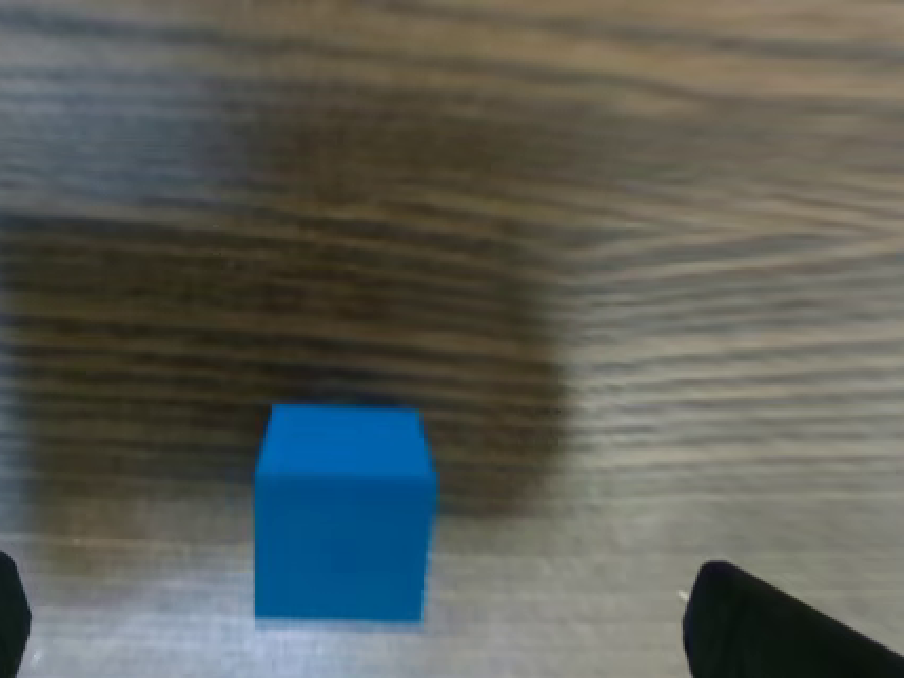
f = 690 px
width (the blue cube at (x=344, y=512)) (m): 0.025
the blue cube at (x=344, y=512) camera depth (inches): 3.9
